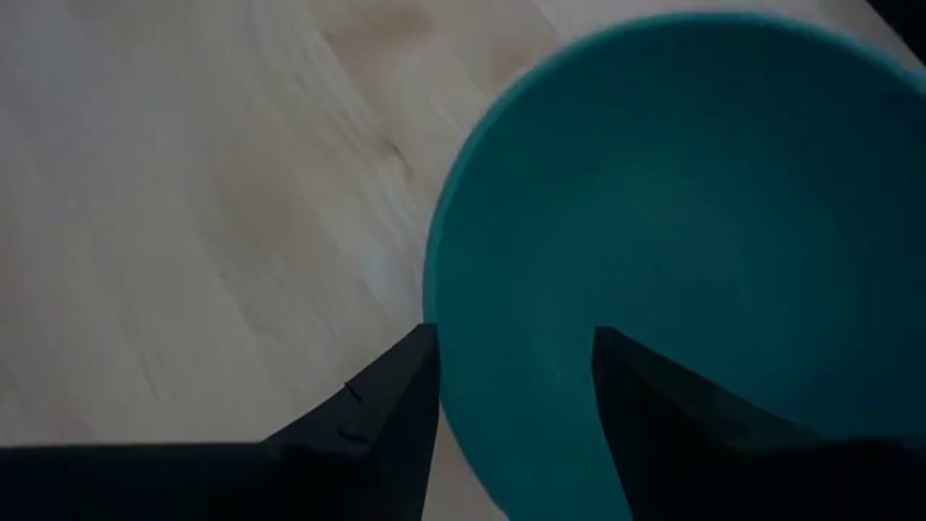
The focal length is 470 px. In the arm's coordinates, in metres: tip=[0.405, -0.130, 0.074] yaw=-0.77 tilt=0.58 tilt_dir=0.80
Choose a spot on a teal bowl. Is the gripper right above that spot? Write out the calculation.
Teal bowl: pixel (683, 204)
Spot straight below the gripper: (504, 347)
Offset right in the image ≈ 0.062 m
Offset up in the image ≈ 0.049 m
Image right, in the arm's axes = (cos(yaw), sin(yaw)) = (cos(-0.77), sin(-0.77)) = (0.718, -0.696)
Image up, in the arm's axes = (-sin(yaw), cos(yaw)) = (0.696, 0.718)
Move = offset right × image right + offset up × image up = 0.062 × (0.718, -0.696) + 0.049 × (0.696, 0.718) = (0.079, -0.008) m
Goal = tip + move = (0.405, -0.130) + (0.079, -0.008) = (0.484, -0.138) m
Length of the move = √(0.079² + (-0.008)²) = 0.079 m
Lined up (within 0.02 m)? 0.079 ≥ 0.02, so no
